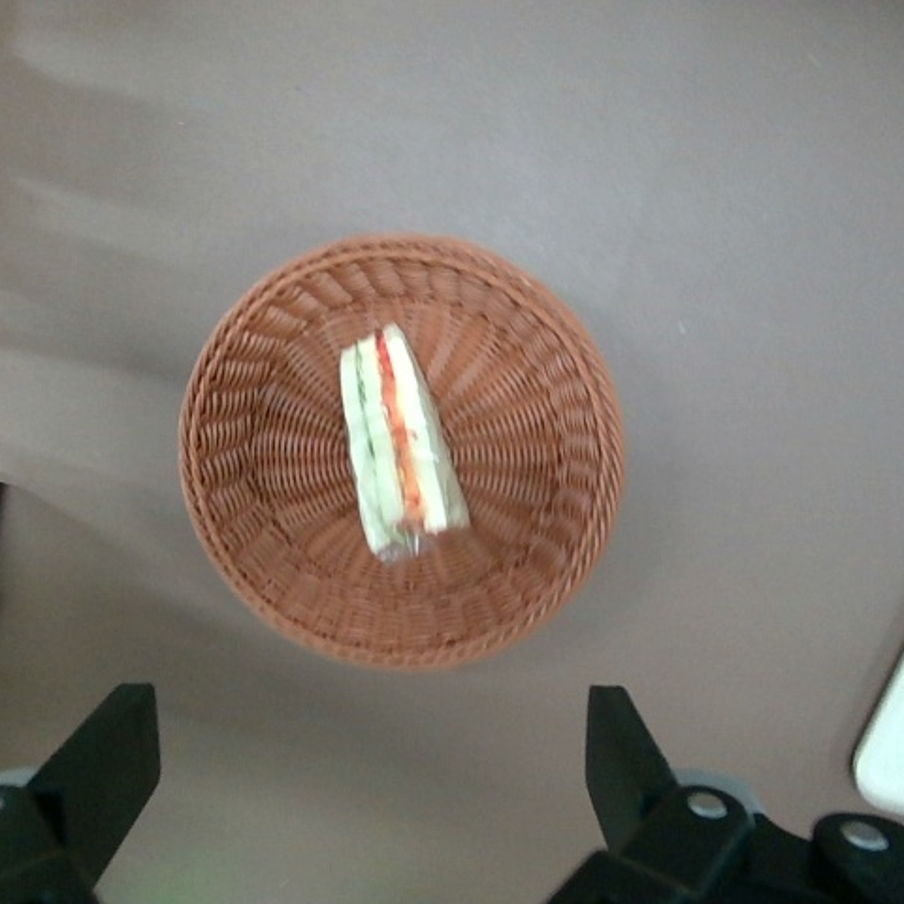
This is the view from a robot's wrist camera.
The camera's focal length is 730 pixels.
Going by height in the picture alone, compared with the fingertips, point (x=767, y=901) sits lower.
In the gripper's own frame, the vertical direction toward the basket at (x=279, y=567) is down.
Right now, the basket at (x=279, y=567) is 37.8 centimeters from the gripper tips.
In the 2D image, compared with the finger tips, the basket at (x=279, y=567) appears higher.
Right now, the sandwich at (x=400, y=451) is 27.3 centimeters from the gripper tips.
